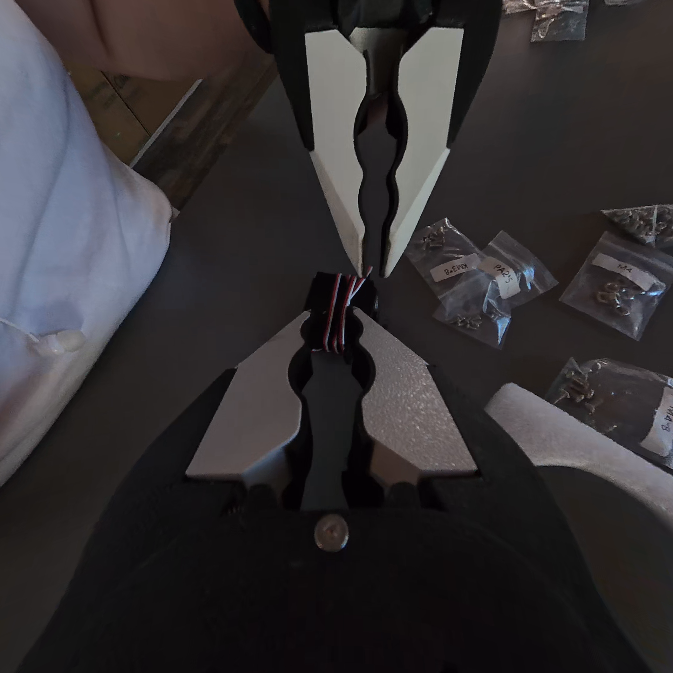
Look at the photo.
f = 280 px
Operator: How far is point [274, 398] from where the picture was taken?
Robot: 0.083 meters
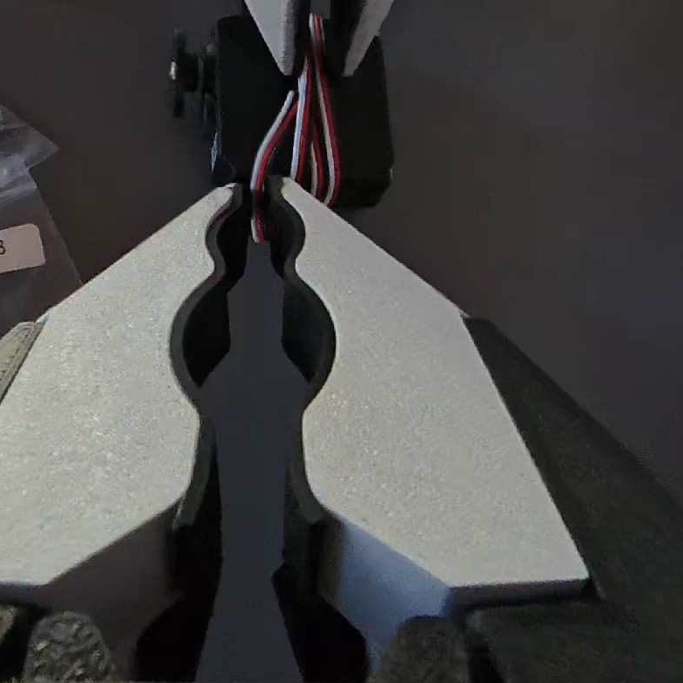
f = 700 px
Operator: How far is point [129, 387] from where the picture was taken?
Robot: 0.084 meters
